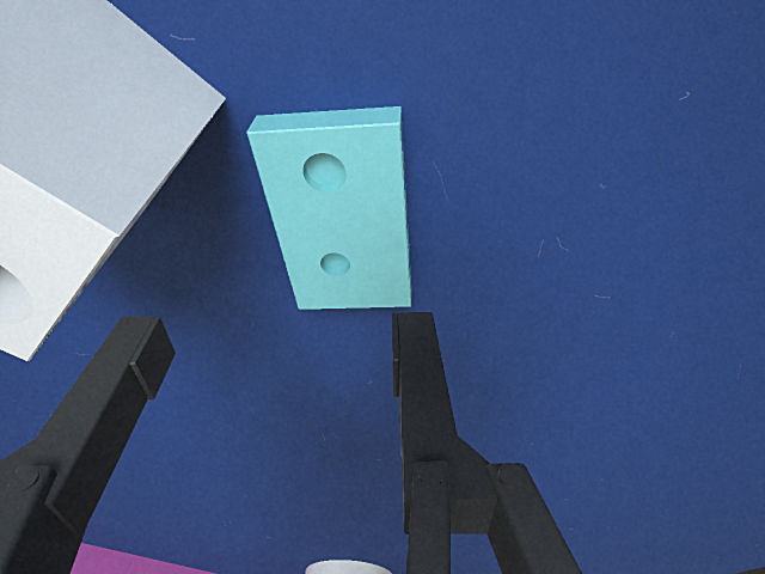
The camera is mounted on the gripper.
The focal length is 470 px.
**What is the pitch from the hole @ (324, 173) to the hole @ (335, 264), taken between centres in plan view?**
39 mm.

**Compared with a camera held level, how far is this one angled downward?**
47 degrees.

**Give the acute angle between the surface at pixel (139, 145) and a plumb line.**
0 degrees.

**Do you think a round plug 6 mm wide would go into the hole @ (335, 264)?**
Yes.

